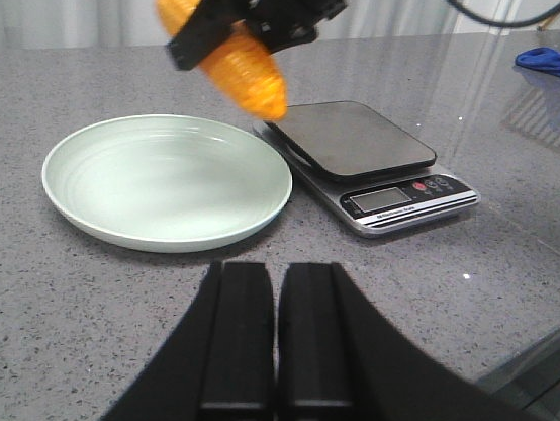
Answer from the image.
> Find the distance between the spot at pixel [495, 353] and the camera. Answer in a sentence.
Seen from the camera, the spot at pixel [495, 353] lies at a depth of 32.7cm.
> So is the spot at pixel [537, 315] further from the camera than 20cm, would you say? (Y/N)
Y.
> How far would I have to move to get from the spot at pixel [264, 206] to the spot at pixel [6, 133] in a straight line? Answer in a sentence.
The real-world distance between the spot at pixel [264, 206] and the spot at pixel [6, 133] is approximately 26.5cm.
> The spot at pixel [264, 206] is how far from the camera? Answer in a sentence.
Relative to the camera, the spot at pixel [264, 206] sits at a depth of 40.4cm.
> Now determine: the spot at pixel [24, 388] or the spot at pixel [341, 236], which is farther from the camera? Answer in a sentence.
Given the spot at pixel [24, 388] and the spot at pixel [341, 236], the farther one from the lens is the spot at pixel [341, 236].
> Does the camera see the spot at pixel [6, 133] at a greater distance than the spot at pixel [370, 25]? (Y/N)
N.
> Measure the straight-line distance from the spot at pixel [537, 315] to the spot at pixel [495, 353]. Answer in a sentence.
As the crow flies, the spot at pixel [537, 315] to the spot at pixel [495, 353] is 6.0cm.
